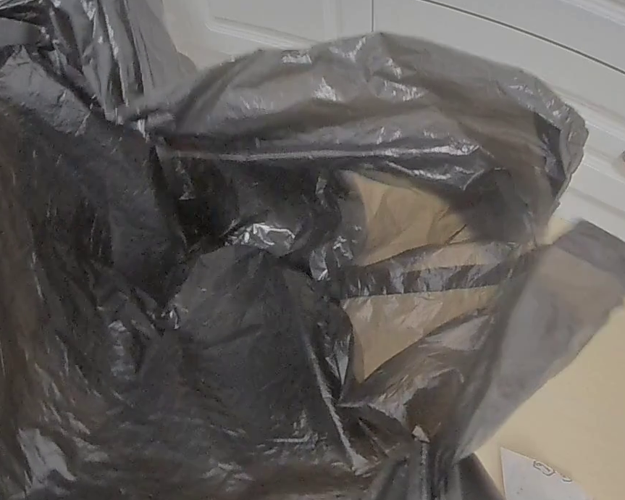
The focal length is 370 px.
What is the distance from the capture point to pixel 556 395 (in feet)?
1.190

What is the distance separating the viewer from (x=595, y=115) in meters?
0.323

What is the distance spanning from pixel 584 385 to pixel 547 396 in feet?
0.180

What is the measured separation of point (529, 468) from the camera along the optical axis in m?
0.306

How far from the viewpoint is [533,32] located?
0.308m

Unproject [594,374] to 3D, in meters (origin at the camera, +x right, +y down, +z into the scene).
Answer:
(0.343, 0.160, 0.363)

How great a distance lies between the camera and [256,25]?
0.571 metres

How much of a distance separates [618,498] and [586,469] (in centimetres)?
5.8

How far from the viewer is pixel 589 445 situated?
323mm

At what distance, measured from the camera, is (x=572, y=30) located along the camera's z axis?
27.7 cm

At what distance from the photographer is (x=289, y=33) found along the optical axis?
54.1 cm

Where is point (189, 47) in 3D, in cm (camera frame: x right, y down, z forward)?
(-27.1, -40.7, 73.3)

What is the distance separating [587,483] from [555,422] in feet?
0.275

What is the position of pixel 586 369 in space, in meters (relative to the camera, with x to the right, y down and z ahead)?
(0.332, 0.154, 0.368)

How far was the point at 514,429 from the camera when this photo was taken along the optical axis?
1.165 ft

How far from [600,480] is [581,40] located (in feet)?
1.621
